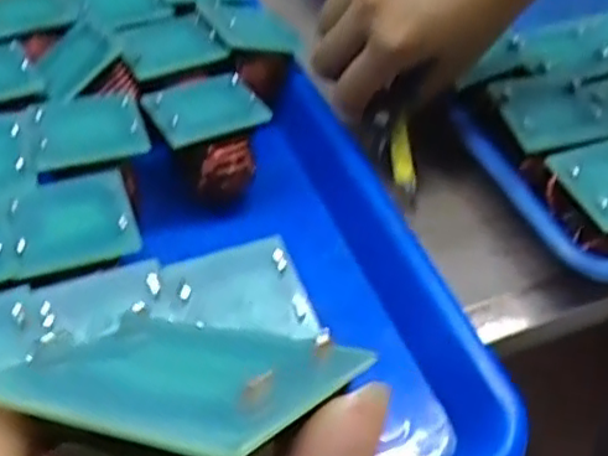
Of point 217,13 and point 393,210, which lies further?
point 217,13

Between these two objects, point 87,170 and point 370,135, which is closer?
point 87,170

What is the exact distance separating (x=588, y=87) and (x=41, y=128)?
10.62 inches

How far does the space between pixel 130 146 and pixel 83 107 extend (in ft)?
0.12

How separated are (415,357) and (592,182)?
0.366ft

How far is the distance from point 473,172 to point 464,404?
0.424 ft

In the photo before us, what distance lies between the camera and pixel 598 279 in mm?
328

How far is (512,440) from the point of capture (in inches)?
10.22

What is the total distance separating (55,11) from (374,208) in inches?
7.66

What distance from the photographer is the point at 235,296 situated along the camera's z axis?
0.903 feet

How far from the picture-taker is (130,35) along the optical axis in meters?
0.36

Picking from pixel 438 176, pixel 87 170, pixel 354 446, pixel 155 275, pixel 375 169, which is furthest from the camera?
pixel 438 176

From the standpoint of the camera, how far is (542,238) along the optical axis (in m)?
0.34

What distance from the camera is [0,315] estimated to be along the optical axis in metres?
0.26

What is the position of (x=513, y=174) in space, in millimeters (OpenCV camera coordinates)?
(102, -26, 365)

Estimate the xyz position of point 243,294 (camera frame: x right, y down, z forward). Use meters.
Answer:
(-0.022, 0.024, 0.276)

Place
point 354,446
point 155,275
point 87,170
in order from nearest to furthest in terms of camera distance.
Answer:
point 354,446 → point 155,275 → point 87,170

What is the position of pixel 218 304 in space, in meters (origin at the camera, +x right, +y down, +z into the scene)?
(-0.031, 0.028, 0.272)

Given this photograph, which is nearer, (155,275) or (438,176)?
(155,275)

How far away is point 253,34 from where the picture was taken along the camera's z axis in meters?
0.39

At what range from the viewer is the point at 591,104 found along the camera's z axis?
372 millimetres

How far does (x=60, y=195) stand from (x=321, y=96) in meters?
0.15

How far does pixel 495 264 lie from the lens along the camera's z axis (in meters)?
0.37
